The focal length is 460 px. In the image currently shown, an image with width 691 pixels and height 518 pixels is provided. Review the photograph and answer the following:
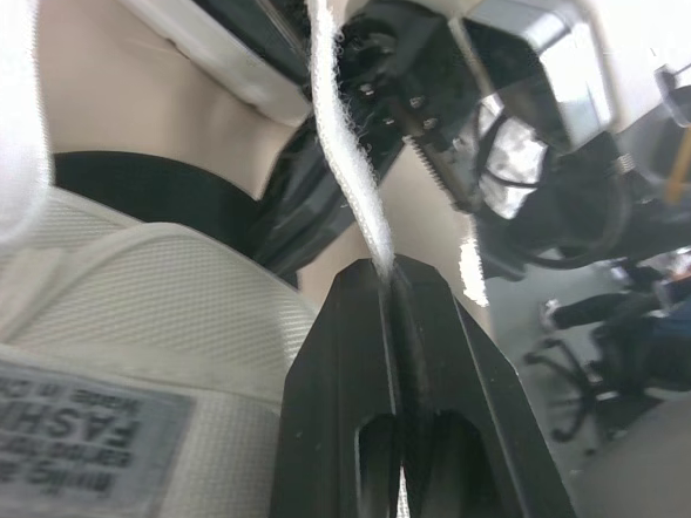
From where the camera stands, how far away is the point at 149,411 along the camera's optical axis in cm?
6.9

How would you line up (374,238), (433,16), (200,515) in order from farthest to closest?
(433,16), (374,238), (200,515)

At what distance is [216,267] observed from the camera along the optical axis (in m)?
0.108

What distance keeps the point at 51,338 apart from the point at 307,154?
0.095m

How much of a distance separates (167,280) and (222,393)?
0.032 meters

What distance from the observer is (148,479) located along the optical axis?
2.45 inches

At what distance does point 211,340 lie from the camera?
0.092m

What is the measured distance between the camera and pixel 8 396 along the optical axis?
2.48 inches

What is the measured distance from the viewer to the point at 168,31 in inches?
8.17

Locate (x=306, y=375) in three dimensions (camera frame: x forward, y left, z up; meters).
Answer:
(0.062, 0.005, -0.016)

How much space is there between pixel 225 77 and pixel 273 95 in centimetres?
2.4

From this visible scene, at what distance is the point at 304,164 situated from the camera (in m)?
0.149

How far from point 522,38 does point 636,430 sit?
25.6 cm

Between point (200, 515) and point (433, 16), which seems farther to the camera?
point (433, 16)

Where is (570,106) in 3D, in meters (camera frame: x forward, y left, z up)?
(0.121, -0.060, 0.040)

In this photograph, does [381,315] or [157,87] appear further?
[157,87]

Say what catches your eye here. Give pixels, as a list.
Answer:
- white strap (344,161)

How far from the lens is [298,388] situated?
0.200 ft
